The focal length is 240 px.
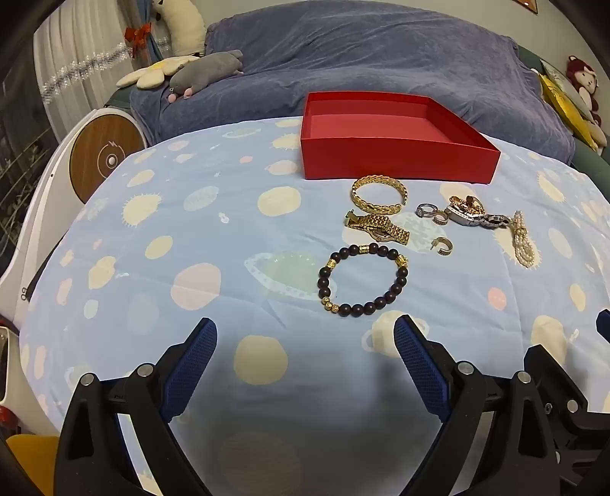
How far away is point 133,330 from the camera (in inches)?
5.99

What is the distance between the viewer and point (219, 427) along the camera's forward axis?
4.22 inches

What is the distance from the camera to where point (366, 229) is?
193mm

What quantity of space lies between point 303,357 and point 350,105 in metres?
0.428

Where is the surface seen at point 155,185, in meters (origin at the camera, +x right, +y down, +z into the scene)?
(-0.227, -0.106, 0.290)

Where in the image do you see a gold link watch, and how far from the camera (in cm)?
(378, 227), 18.8 cm

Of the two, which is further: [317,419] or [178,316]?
[178,316]

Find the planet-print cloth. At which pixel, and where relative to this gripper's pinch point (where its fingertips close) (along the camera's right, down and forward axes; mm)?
(214, 237), offset (-87, -53, 80)

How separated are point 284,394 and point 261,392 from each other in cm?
1.4

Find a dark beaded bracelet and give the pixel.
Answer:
(362,281)

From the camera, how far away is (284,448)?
99mm

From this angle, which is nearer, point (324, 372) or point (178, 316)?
point (324, 372)

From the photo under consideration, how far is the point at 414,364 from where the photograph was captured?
0.282 ft

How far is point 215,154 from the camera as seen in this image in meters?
0.332

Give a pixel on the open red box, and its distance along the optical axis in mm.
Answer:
(397, 160), 222 mm

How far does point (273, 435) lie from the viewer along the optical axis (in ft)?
0.341

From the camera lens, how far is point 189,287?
17.6cm

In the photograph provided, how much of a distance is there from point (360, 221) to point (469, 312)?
0.115 meters

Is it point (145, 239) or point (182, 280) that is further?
point (145, 239)

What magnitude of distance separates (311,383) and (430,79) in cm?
111.5

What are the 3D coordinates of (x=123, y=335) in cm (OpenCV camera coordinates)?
(-15.7, 6.8, 14.9)

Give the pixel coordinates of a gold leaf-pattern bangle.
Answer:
[378, 195]
